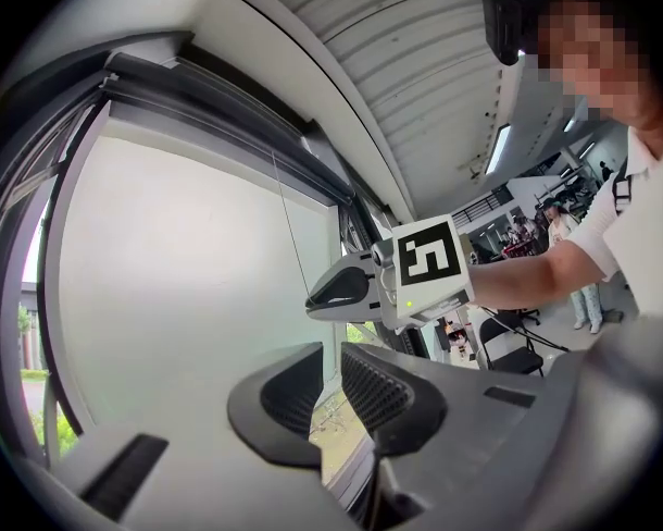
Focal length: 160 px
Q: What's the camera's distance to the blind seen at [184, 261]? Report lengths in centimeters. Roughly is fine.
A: 26
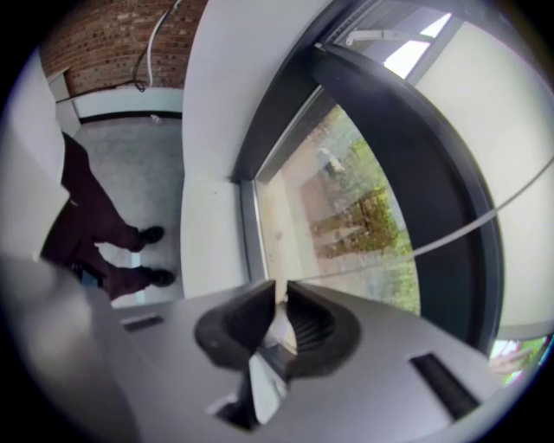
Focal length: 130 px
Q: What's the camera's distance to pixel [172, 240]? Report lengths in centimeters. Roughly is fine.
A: 73
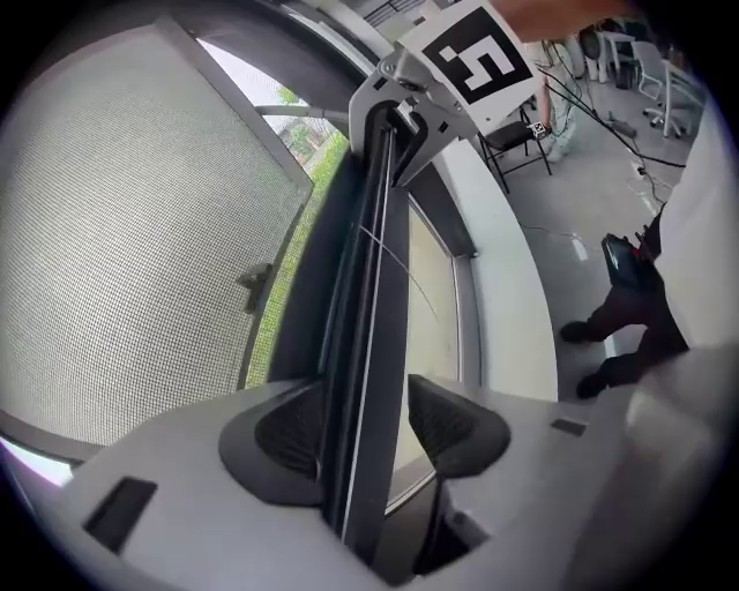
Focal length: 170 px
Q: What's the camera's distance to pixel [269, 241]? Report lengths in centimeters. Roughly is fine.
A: 41
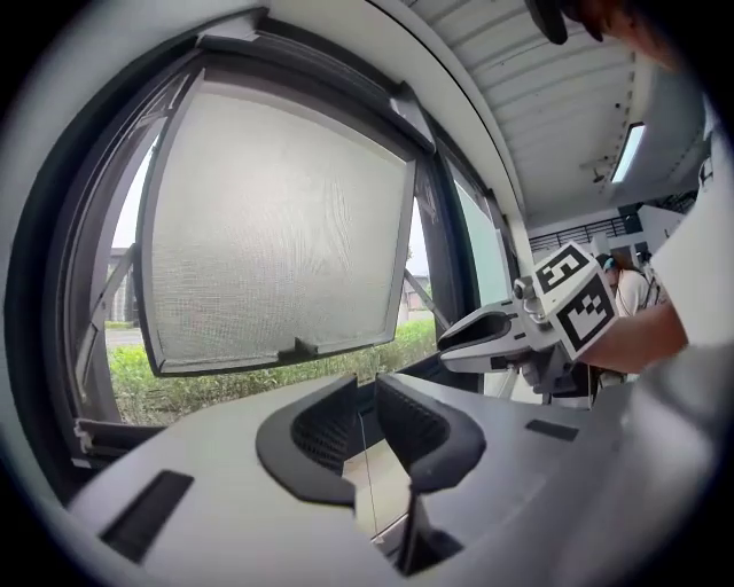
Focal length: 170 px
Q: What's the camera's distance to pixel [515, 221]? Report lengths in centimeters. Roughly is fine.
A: 226
